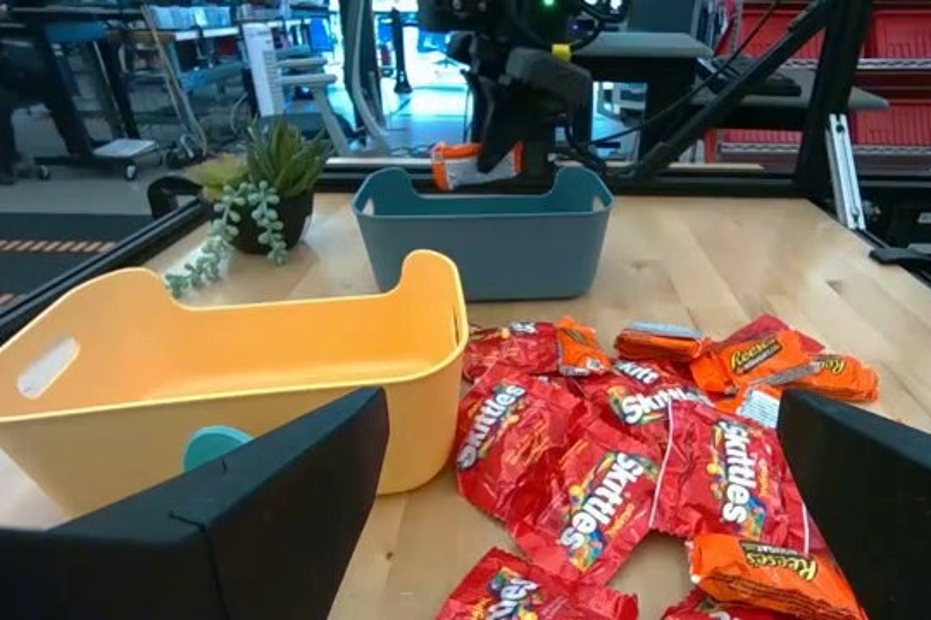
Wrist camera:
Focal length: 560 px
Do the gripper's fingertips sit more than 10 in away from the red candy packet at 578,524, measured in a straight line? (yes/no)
no
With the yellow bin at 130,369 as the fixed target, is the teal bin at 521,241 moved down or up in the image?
down
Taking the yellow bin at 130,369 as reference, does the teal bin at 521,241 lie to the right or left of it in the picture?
right
